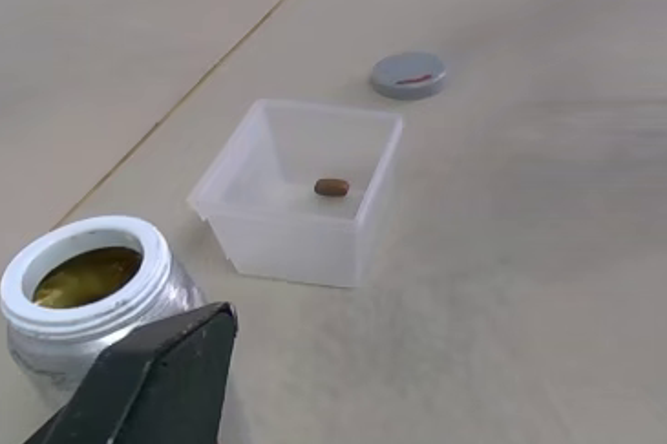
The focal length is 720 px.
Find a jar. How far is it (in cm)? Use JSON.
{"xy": [57, 342], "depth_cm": 19.3}
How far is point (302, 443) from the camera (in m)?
0.268
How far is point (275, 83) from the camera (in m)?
0.464
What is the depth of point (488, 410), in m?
0.276
